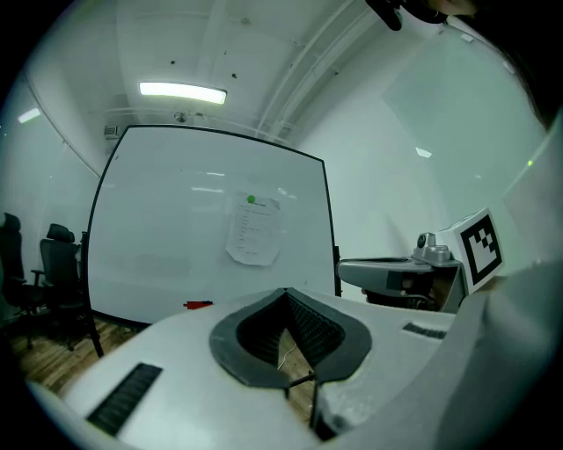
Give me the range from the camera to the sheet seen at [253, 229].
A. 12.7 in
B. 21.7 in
B. 21.7 in
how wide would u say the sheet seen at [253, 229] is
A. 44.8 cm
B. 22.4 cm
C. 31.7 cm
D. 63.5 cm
B. 22.4 cm
